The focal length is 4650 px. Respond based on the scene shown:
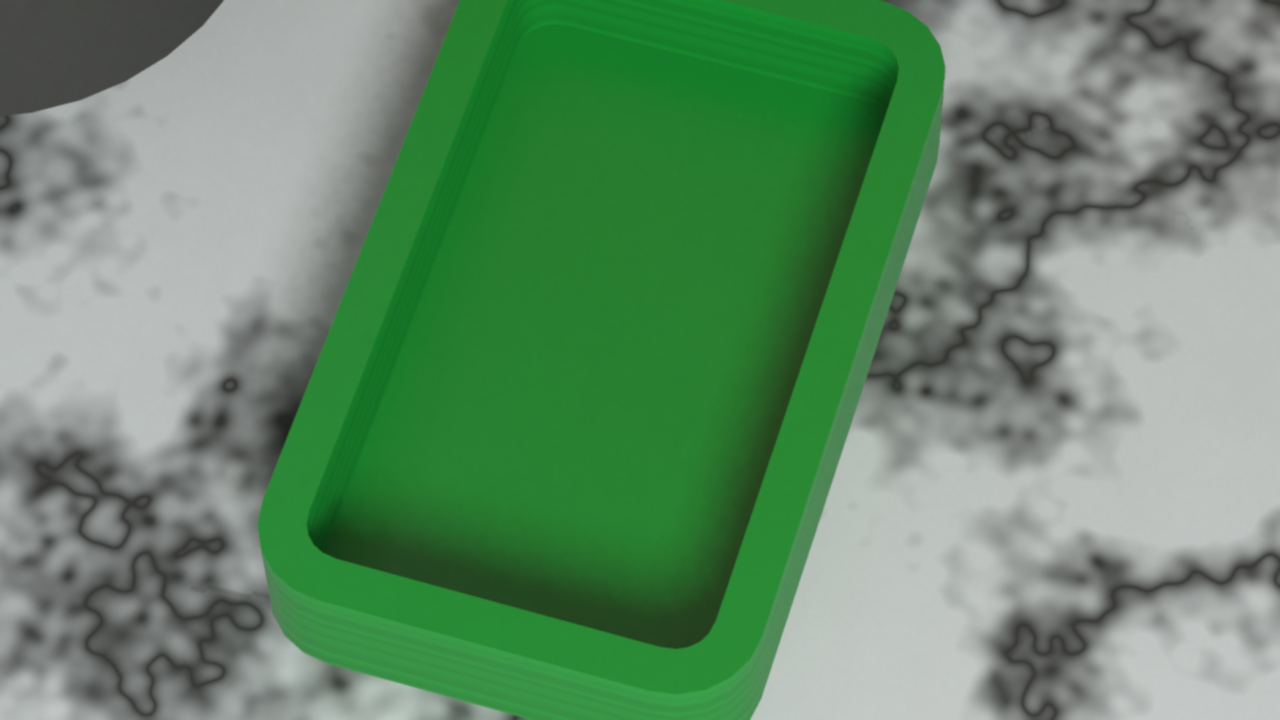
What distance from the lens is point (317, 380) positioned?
669mm

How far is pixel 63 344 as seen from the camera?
696 mm

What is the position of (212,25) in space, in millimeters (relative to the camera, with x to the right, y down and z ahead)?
(-67, -52, 724)

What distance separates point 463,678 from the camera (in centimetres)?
66.0

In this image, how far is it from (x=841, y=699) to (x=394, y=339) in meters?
0.085

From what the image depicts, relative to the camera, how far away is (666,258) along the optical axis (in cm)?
69.9

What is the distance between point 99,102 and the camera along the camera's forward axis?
71.8 cm

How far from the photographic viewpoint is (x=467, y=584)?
0.672 m

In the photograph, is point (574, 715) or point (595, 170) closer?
point (574, 715)

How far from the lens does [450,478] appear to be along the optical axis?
68.1 centimetres

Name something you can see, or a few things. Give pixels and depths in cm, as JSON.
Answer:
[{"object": "tray", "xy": [605, 352], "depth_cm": 69.1}]

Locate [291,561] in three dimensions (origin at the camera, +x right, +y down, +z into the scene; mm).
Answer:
(-49, 28, 655)

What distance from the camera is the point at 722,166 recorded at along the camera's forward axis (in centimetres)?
70.7

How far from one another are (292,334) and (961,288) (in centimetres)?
10.1

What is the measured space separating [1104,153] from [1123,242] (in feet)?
0.053

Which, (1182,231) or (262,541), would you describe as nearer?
(262,541)

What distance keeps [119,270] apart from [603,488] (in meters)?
0.083
